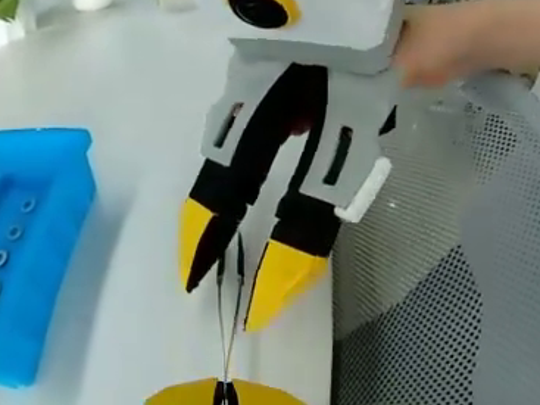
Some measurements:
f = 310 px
How far back from the lens is point <409, 402>?
[1] 2.0 inches [2] 3.3 inches [3] 5.7 inches [4] 1.1 inches
3

Point <281, 220> or point <343, 321>: which one is nearer the camera?
[1] point <281, 220> [2] point <343, 321>
1

Depth to point <408, 27>, please.
[1] 1.3 inches [2] 9.5 inches [3] 2.6 inches [4] 5.0 inches
4

From the camera's point of view, which is nearer: point <356, 276> or point <264, 46>?
[1] point <264, 46> [2] point <356, 276>
1

What's the range from the camera to point <459, 274>?
[1] 6.5 inches [2] 11.2 inches
1

What distance is there between point <281, 220> and point <264, 46>?
[1] 3.1 inches [2] 6.5 inches [3] 13.8 inches [4] 29.1 inches
1

How far does point <409, 402> sit from point <343, 321>?
[1] 5.2 inches [2] 3.2 inches
2

